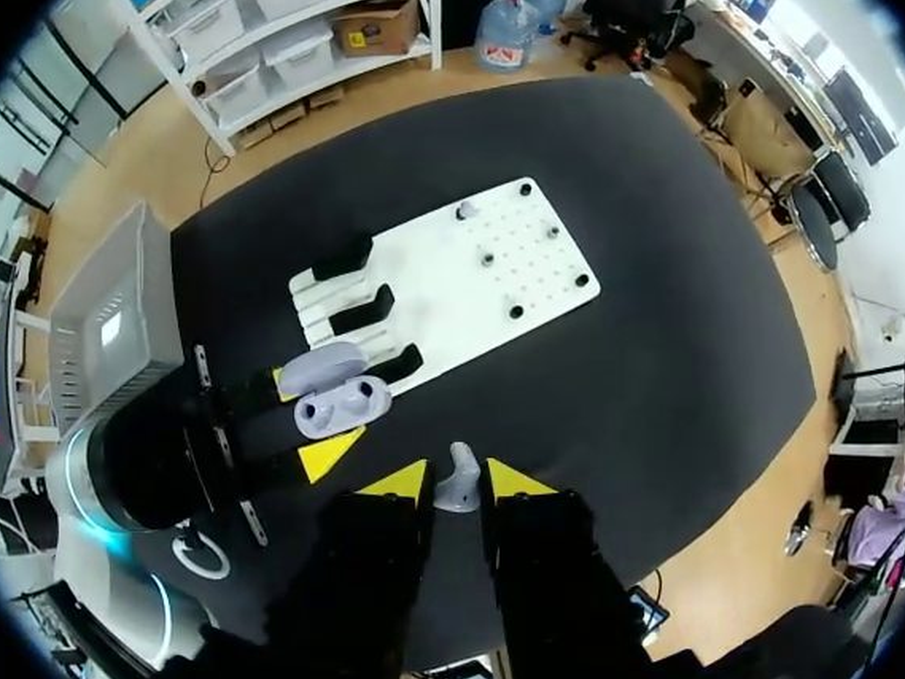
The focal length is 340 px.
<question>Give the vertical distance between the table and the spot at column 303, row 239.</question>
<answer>0.0 inches</answer>
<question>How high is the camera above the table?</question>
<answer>12.6 inches</answer>
